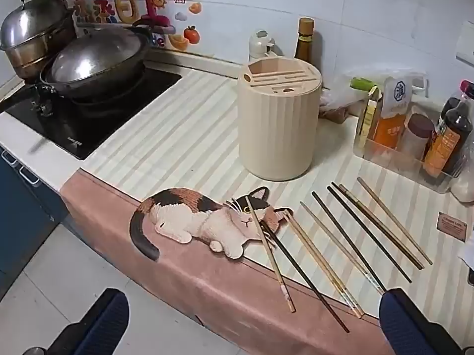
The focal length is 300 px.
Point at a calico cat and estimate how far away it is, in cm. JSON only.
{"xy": [179, 212], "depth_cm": 56.2}
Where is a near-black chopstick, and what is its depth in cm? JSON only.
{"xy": [331, 190], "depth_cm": 58.8}
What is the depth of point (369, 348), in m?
0.41
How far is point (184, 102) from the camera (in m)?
0.77
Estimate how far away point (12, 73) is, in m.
0.93
